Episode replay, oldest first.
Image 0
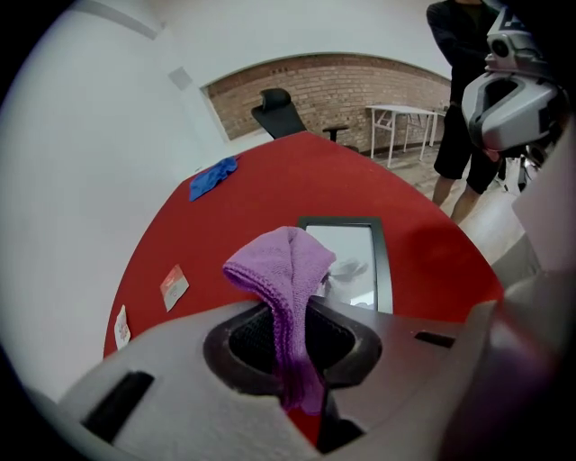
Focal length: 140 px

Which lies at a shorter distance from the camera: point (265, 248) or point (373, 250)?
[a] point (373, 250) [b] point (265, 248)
b
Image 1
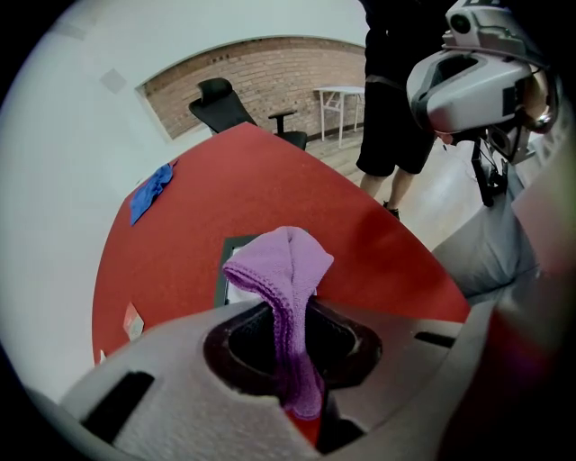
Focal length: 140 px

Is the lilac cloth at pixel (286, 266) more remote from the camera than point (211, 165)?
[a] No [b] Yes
a
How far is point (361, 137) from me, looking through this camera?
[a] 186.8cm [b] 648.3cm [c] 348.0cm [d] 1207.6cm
a
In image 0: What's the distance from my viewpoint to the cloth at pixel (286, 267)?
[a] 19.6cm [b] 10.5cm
b
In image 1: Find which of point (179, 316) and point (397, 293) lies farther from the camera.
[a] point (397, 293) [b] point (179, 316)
b
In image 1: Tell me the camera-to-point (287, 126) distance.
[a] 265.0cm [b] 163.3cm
b
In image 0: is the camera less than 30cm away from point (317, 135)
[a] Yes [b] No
b
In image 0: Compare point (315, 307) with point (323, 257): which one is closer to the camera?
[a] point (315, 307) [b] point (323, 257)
a
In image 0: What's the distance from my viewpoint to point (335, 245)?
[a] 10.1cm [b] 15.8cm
b
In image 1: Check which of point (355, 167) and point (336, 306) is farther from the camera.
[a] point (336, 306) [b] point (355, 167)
b
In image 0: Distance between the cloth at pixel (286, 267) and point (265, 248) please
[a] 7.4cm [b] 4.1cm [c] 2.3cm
c
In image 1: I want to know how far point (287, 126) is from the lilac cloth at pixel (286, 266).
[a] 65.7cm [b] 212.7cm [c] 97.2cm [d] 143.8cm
b
